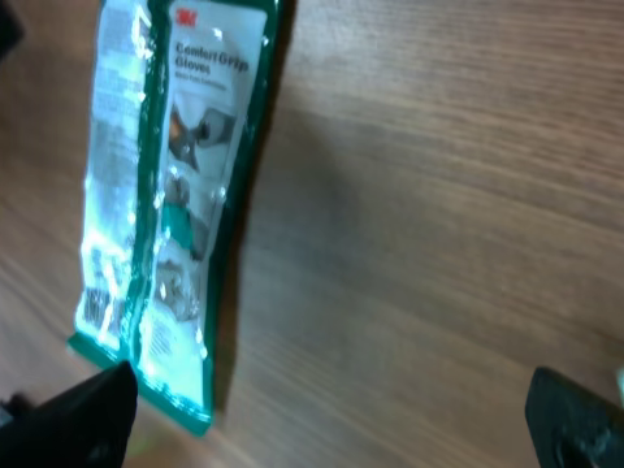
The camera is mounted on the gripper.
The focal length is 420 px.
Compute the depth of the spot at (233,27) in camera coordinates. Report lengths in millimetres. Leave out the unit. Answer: 203
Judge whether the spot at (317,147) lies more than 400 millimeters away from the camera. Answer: No.
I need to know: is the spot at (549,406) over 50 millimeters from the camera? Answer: Yes.
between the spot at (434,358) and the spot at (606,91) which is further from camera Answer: spot at (434,358)
